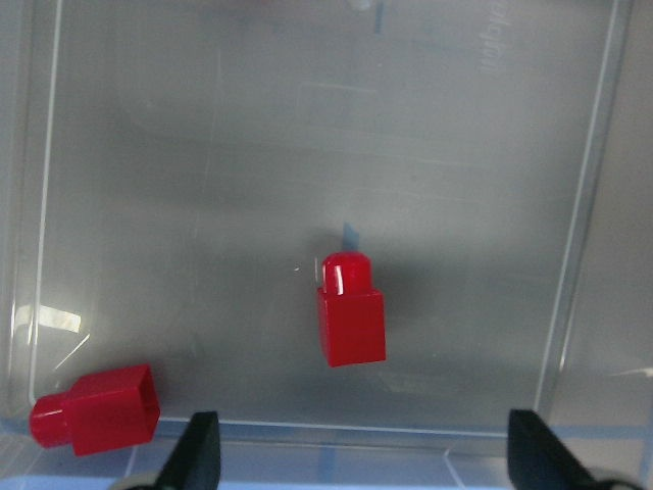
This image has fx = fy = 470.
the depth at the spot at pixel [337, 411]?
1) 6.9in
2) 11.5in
2
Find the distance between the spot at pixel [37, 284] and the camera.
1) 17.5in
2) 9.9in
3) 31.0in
2
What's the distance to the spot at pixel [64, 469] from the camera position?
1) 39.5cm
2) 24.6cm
2
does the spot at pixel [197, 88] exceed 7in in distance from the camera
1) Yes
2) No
1
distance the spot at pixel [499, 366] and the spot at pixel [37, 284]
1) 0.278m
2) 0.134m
1
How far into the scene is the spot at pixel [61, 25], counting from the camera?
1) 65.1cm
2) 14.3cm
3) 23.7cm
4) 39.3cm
3
